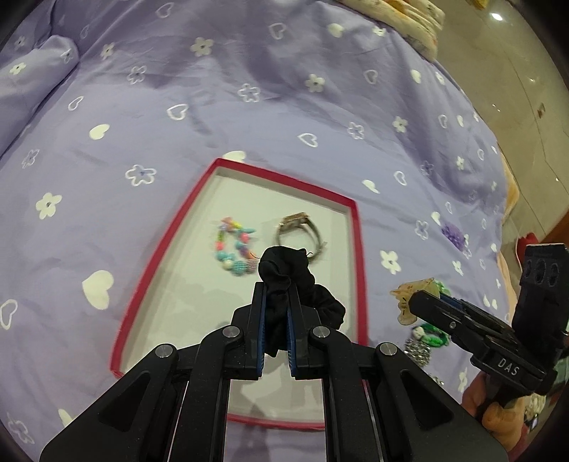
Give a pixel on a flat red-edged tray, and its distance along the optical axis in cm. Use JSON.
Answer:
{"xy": [356, 227], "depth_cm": 28.0}

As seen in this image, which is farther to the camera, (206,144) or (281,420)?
(206,144)

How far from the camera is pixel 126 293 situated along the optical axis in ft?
0.546

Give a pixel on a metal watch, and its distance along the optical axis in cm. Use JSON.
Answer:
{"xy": [301, 230], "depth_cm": 28.1}

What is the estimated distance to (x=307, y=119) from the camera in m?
0.396

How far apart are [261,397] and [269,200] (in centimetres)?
23.8

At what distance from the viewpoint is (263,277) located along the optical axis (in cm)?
12.0

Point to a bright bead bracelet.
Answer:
[235, 248]

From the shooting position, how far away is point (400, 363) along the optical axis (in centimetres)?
5.6

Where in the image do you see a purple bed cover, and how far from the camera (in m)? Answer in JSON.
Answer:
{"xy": [249, 117], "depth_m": 0.350}

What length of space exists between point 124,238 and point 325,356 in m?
0.220

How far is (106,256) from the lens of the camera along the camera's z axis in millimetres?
174

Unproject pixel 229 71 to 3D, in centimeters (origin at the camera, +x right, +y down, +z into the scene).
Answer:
(-8.6, -30.8, 32.6)

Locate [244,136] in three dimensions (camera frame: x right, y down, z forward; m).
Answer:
(-0.051, -0.161, 0.337)

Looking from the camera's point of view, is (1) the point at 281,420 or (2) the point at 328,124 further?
(2) the point at 328,124

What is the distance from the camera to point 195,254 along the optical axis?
22.1 cm

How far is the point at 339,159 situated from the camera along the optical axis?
378 mm

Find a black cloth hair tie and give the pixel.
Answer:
(285, 274)

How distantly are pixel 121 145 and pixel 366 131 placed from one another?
0.491m

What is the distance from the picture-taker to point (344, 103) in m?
0.408

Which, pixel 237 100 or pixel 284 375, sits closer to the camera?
pixel 284 375

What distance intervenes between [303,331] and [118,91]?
484 millimetres
